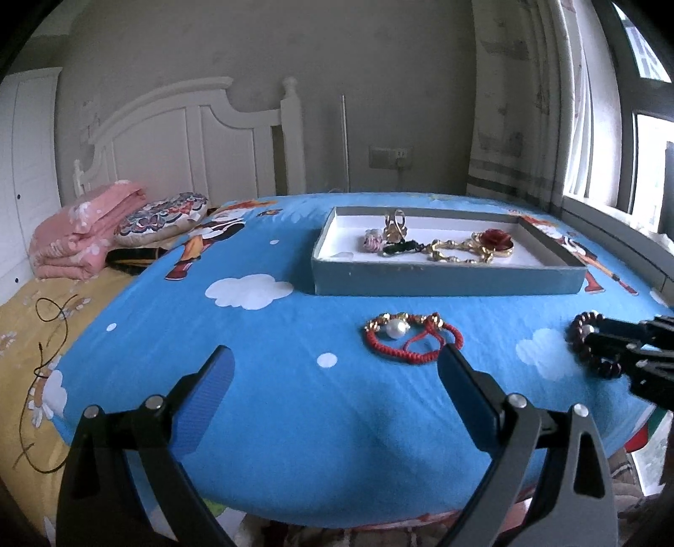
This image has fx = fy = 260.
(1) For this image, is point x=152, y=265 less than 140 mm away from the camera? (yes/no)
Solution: No
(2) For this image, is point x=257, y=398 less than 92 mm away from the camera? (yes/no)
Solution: No
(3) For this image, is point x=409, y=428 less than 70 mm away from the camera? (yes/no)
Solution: No
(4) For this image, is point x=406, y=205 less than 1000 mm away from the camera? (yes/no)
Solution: Yes
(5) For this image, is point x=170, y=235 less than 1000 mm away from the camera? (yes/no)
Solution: Yes
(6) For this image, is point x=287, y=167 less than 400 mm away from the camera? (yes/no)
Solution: No
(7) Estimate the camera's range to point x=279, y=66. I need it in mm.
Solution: 777
